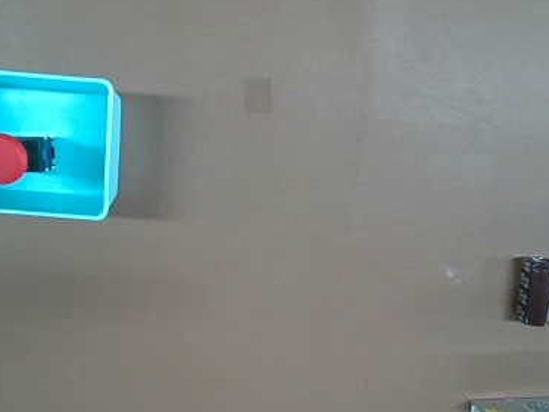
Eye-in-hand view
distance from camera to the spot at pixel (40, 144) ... 46.4cm
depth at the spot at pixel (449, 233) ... 54.0cm
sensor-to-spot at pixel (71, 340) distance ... 52.8cm
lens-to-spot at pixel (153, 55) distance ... 49.8cm
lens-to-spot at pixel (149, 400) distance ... 54.2cm
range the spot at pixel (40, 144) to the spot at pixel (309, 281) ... 26.6cm
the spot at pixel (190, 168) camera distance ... 51.4cm
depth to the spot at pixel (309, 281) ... 53.7cm
